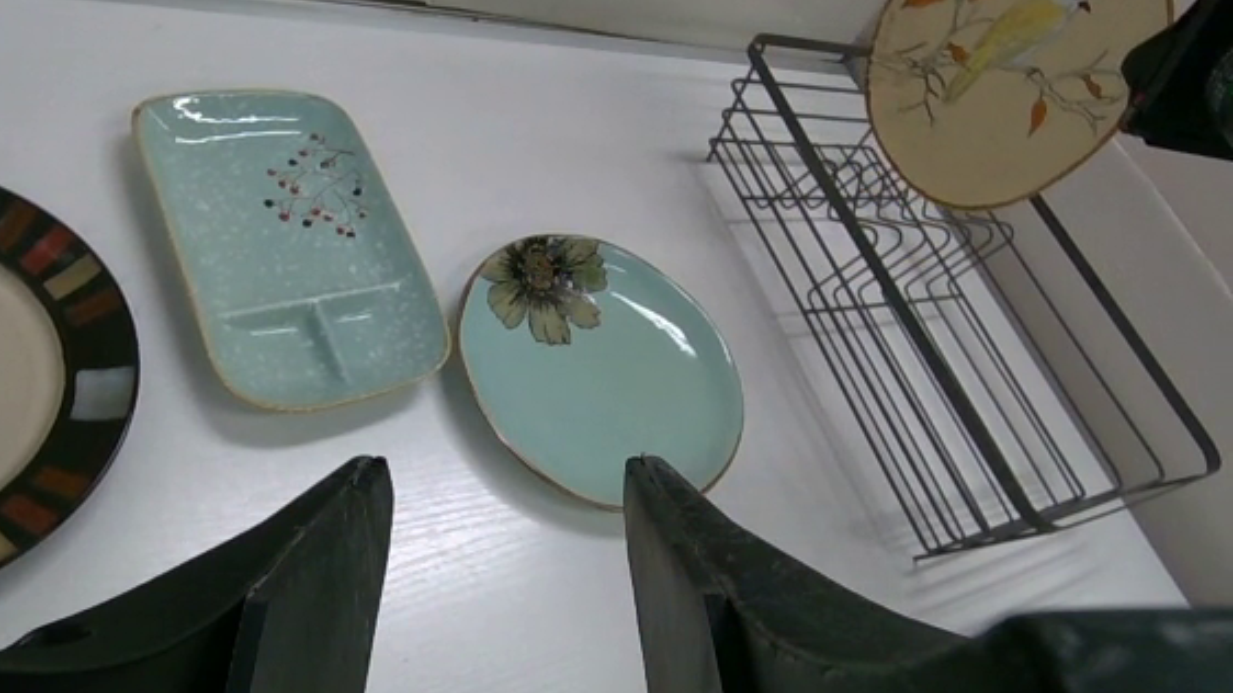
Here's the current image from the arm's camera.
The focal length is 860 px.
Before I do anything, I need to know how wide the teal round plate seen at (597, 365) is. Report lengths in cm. 19.3 cm
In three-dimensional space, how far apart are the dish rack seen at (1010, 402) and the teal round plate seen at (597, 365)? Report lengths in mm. 409 mm
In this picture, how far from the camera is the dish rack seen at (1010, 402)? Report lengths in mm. 726 mm
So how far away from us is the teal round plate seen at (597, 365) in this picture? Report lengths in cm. 54.3 cm
